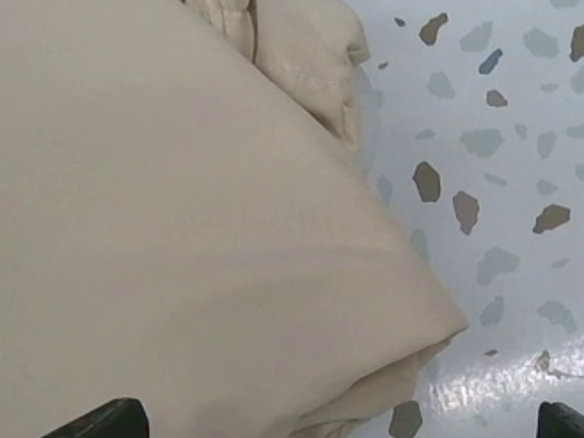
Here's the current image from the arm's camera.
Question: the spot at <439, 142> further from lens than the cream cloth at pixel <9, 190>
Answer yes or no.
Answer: Yes.

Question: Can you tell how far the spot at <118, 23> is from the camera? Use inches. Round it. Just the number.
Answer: 9

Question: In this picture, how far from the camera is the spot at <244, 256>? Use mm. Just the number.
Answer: 190

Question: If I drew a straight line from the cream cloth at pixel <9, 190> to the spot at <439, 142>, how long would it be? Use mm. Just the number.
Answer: 202

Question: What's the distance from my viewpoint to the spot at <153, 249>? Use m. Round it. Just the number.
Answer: 0.19

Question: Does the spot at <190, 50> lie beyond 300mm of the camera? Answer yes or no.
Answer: No.

